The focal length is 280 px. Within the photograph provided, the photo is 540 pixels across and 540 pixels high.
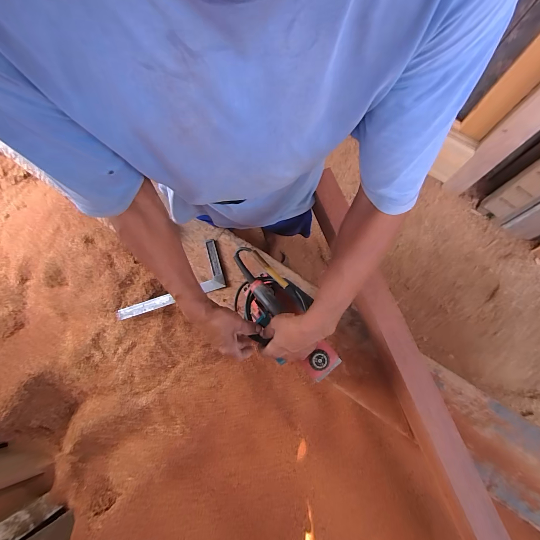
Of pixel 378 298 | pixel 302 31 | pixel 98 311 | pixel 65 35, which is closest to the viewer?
pixel 65 35

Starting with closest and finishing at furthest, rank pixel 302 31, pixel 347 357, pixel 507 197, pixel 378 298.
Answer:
1. pixel 302 31
2. pixel 378 298
3. pixel 347 357
4. pixel 507 197

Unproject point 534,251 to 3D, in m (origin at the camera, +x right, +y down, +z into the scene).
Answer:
(1.245, -0.086, 1.311)

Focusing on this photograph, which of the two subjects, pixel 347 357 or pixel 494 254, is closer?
pixel 347 357

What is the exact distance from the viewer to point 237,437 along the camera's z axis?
72.3cm

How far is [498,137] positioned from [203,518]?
1.569 meters

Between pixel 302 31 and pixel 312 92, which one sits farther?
pixel 312 92

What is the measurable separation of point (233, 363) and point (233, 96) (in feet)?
2.060

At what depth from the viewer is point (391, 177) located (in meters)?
0.318

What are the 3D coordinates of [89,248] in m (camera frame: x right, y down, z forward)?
(-0.523, -0.062, 0.807)

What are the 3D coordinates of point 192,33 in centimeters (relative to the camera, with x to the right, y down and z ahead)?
(-5.1, -15.5, 18.3)

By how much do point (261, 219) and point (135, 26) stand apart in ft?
1.566

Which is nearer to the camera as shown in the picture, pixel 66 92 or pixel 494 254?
pixel 66 92

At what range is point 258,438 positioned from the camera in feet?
2.327

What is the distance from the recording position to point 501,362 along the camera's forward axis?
123.0cm

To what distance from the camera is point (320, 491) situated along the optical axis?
0.697m

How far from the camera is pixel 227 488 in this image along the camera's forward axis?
692 mm

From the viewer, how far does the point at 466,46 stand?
20.6cm

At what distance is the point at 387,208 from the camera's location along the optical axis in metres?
0.361

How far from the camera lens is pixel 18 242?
0.985m

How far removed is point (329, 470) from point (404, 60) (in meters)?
0.829

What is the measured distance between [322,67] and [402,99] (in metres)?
0.080

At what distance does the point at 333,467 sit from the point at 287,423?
0.159 m
